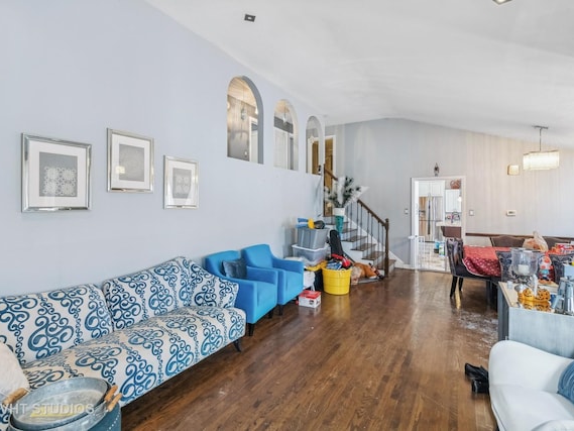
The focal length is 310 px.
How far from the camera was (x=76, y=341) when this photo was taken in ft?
6.87

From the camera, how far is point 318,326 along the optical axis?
12.2ft

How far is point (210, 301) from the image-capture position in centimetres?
301

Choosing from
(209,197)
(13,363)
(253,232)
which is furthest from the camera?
(253,232)

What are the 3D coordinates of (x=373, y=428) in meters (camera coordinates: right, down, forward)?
(0.54, 1.35, 2.01)

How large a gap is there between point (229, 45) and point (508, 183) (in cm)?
601

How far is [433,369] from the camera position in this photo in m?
2.78

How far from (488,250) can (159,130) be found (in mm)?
5075

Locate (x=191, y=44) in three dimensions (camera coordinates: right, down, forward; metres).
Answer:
(-1.05, -1.86, 3.39)

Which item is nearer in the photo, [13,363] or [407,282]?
[13,363]

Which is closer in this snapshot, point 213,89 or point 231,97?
point 213,89

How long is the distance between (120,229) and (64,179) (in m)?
0.63

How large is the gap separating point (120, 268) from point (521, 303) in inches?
122

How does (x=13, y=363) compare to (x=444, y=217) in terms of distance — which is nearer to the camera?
(x=13, y=363)

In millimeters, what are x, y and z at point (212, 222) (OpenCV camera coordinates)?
(-914, 86, 3779)

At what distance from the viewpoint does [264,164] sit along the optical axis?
4.78 m

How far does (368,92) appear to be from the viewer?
5325mm

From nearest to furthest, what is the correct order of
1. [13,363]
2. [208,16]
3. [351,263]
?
[13,363]
[208,16]
[351,263]

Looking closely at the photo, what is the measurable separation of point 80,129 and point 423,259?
23.2ft

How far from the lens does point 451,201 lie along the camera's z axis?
6973 millimetres

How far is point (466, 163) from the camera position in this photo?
267 inches

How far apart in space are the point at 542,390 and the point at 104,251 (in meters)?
3.11

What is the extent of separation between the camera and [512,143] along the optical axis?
646 centimetres
